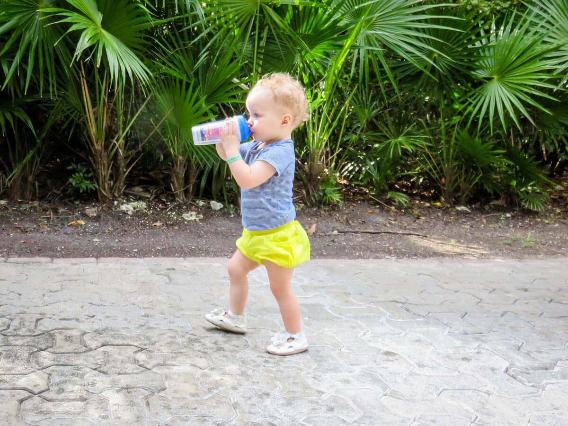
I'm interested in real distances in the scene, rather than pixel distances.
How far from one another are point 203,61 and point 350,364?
3.27 m

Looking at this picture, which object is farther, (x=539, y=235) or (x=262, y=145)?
(x=539, y=235)

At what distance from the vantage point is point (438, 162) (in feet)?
22.4

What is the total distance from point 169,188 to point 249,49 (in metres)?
1.59

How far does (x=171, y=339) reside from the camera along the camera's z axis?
308cm

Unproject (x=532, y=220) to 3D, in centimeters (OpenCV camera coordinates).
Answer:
(266, 8, 662)

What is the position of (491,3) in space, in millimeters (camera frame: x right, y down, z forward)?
(2133, -2153, 6371)

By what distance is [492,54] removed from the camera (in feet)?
19.9

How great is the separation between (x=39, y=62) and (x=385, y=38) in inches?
111

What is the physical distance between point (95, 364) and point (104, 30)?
9.03 feet

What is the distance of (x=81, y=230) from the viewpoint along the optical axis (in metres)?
5.19

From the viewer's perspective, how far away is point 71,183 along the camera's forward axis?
5789 millimetres

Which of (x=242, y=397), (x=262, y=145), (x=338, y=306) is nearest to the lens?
(x=242, y=397)

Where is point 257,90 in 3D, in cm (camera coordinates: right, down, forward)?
(-12, -56, 284)

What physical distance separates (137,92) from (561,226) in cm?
447

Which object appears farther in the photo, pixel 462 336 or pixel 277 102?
pixel 462 336

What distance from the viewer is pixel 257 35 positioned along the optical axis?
192 inches

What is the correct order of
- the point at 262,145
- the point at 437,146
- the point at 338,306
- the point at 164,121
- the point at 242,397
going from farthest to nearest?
1. the point at 437,146
2. the point at 164,121
3. the point at 338,306
4. the point at 262,145
5. the point at 242,397

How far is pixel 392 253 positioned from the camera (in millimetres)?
5156

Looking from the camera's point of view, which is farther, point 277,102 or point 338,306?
point 338,306

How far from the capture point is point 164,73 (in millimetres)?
5273

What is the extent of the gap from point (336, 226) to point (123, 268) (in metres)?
2.28

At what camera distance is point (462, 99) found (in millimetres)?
6199
